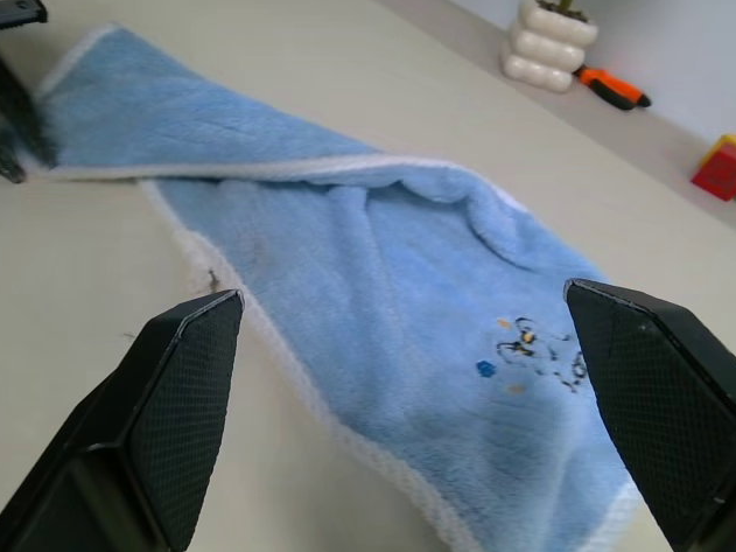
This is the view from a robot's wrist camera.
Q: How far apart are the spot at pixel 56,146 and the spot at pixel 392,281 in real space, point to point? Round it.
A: I'd say 20 cm.
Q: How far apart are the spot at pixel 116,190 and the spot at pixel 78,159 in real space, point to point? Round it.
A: I'd say 3 cm.
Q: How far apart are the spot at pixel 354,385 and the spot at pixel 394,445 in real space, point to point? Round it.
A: I'd say 3 cm.
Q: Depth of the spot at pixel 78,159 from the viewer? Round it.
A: Around 24 cm.
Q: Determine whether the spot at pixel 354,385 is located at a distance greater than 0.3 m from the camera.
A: Nope
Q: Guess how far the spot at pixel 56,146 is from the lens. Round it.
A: Roughly 25 cm.
